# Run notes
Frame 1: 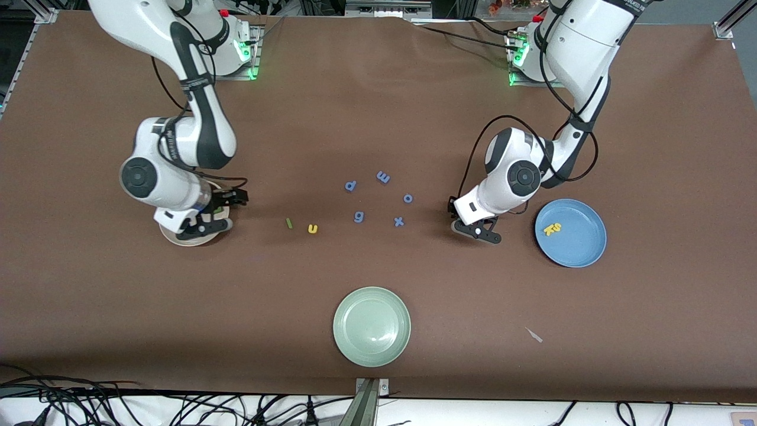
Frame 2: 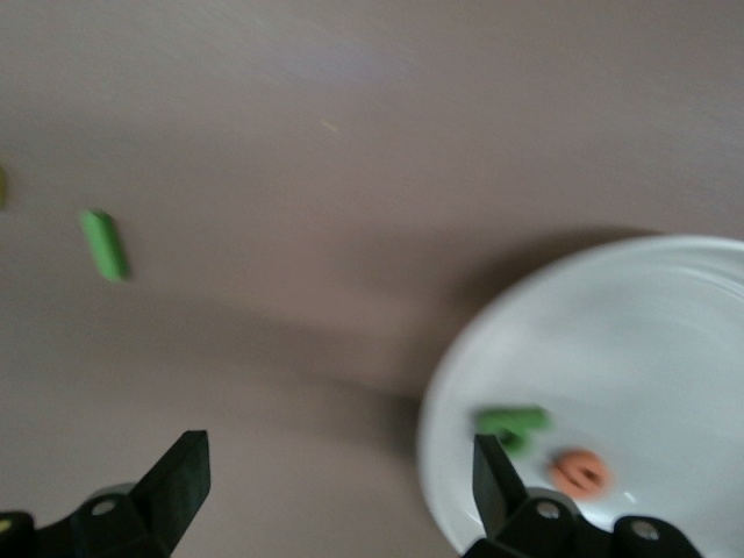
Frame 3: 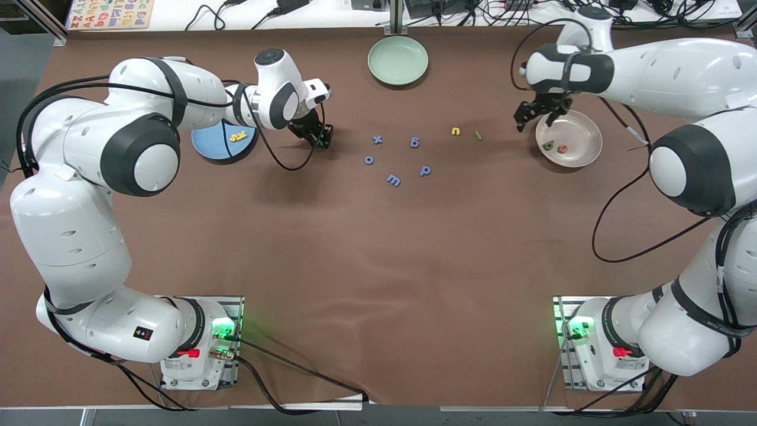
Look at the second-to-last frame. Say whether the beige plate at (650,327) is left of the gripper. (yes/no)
no
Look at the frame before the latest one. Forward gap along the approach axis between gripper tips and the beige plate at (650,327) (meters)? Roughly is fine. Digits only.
0.04
